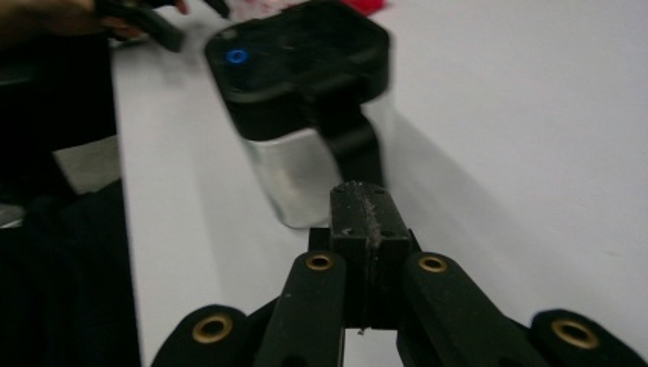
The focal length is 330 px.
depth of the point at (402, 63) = 0.276 metres
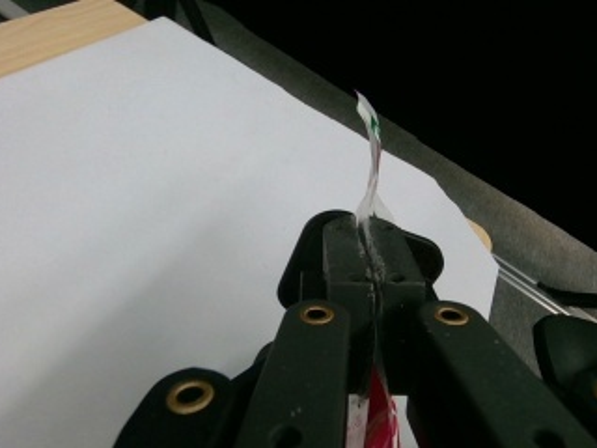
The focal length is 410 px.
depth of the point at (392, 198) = 0.447 metres
